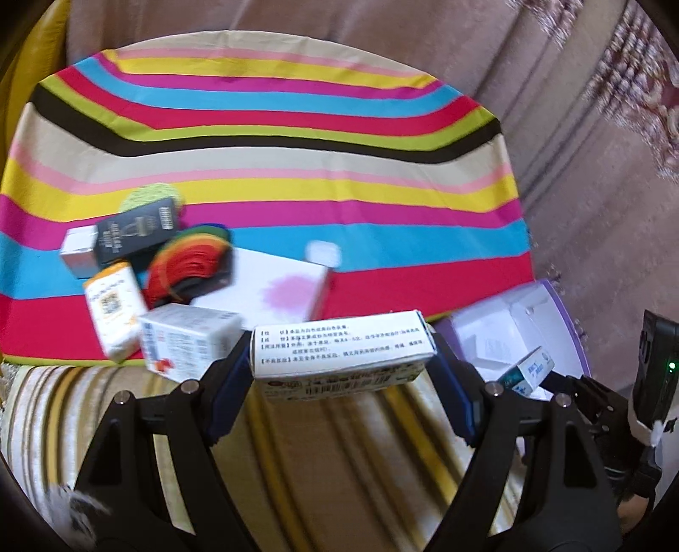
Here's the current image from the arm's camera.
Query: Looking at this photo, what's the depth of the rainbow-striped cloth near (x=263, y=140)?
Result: around 36.5 cm
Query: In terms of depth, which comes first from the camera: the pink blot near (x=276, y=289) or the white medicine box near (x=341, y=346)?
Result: the white medicine box
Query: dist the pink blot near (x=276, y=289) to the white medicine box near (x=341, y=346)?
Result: around 9.1 cm
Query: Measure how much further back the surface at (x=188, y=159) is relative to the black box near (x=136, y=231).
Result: around 12.9 cm
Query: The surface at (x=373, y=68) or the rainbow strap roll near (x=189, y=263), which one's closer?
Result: the rainbow strap roll near (x=189, y=263)
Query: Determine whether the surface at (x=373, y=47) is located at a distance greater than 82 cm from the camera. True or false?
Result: false
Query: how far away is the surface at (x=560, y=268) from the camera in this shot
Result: around 78.5 cm
